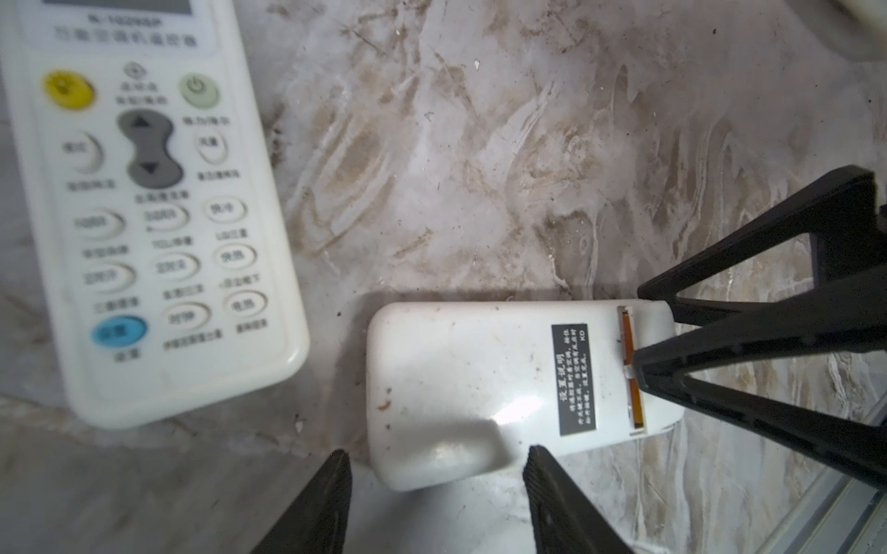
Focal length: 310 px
Q1. Tell me the gap between the fingertips and the black label at (568, 335). Reply in plain English.
A1. The fingertips are 6.6 centimetres from the black label at (568, 335).

Q2. Tell me the gap between the fingertips and the green button. Reply in plain English.
A2. The fingertips are 11.7 centimetres from the green button.

Q3. Tell me the gap between the fingertips and the face-up white plastic remote. Reply in plain English.
A3. The fingertips are 7.6 centimetres from the face-up white plastic remote.

